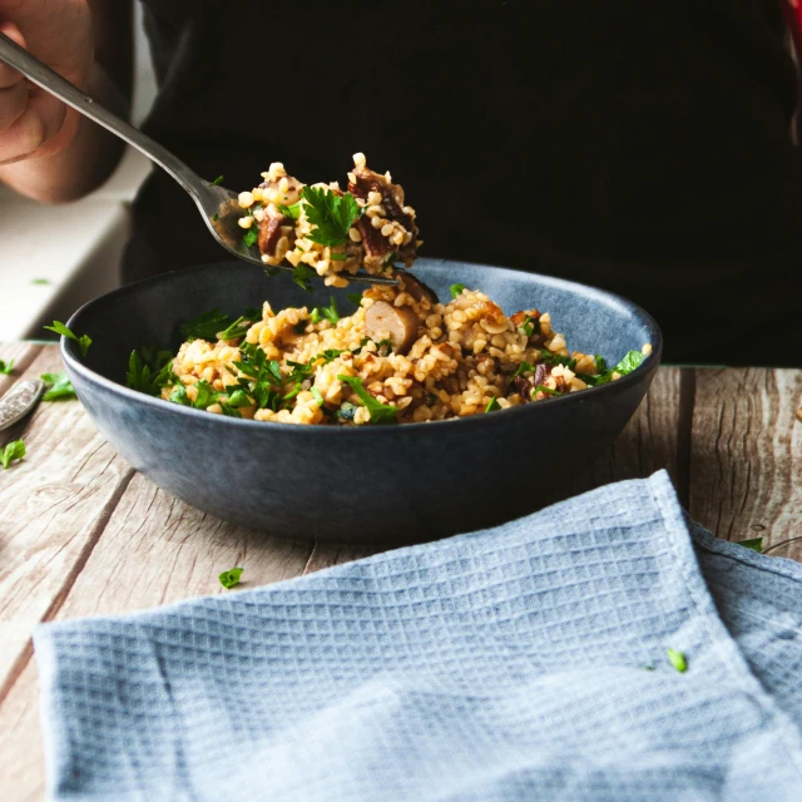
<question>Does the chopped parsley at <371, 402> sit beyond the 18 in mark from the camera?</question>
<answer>yes</answer>
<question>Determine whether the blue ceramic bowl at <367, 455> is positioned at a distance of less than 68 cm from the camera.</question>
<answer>yes</answer>
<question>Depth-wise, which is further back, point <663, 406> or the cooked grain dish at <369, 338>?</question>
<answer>point <663, 406></answer>
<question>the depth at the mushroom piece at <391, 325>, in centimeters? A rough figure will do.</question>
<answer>60</answer>
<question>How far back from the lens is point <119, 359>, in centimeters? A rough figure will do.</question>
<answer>64</answer>
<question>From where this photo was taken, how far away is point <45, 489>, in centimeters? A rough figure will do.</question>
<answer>62</answer>
